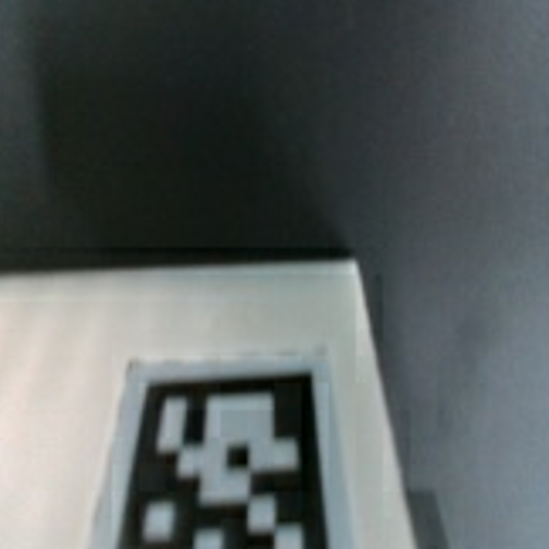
[request] Depth reading at the spot at x=313, y=310 (mm)?
[reply] 77mm
[request] At what distance from the camera does the dark table seen at x=472, y=140 appear (mm)?
[reply] 74mm
[request] How far is it from the dark table seen at x=472, y=140 over to the spot at x=493, y=364 (mm)?
[reply] 22mm
